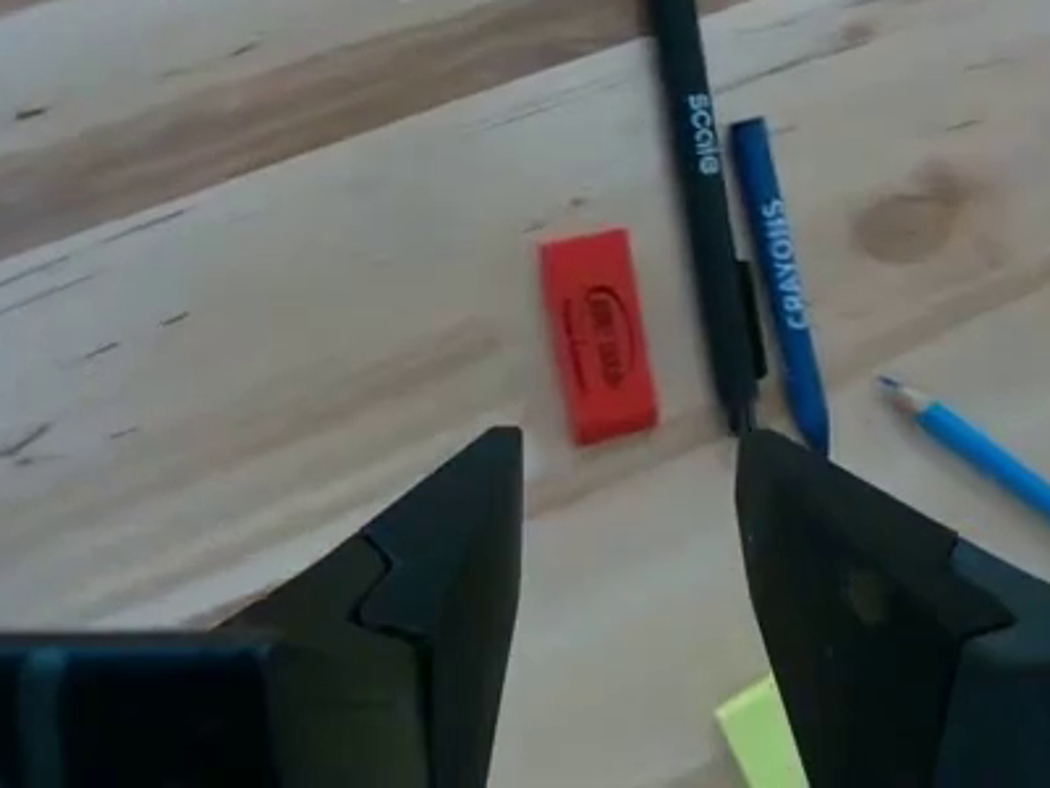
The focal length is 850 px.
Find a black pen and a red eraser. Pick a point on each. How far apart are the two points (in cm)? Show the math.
Black pen: at (676, 108), depth ≈ 19.2 cm
Red eraser: at (600, 336), depth ≈ 19.7 cm
Difference across the image ≈ 5.4 cm
Depth difference = 19.7 - 19.2 = 0.5 cm
Total distance = √(difference across the image² + depth difference²) = √(5.4² + 0.5²) = 5.4 cm
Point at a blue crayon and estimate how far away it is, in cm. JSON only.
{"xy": [776, 284], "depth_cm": 20.3}
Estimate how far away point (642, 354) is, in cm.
20.0
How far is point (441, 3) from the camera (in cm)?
18.1
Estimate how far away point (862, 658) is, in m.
0.073
